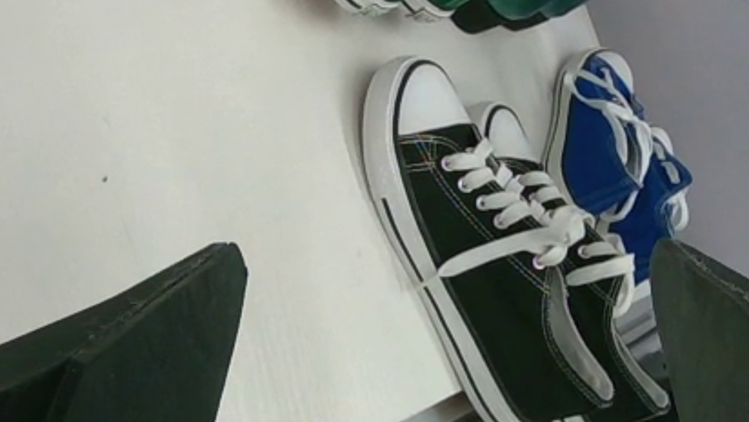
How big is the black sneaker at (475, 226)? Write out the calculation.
Real size ≈ 24.8 cm
Opposite edges: (395, 60), (567, 416)
Size in the image = √((567 − 395)² + (416 − 60)²) = 395 px
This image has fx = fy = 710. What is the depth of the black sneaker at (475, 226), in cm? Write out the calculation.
Distance = focal length × real size / size in the image = 710 × 24.8 / 395 = 44.6 cm
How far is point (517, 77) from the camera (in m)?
0.659
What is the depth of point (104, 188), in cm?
31.2
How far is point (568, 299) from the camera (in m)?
0.467
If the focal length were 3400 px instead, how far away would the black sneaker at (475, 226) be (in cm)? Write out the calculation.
Distance = focal length × real size / size in the image = 3400 × 24.8 / 395 = 213.5 cm
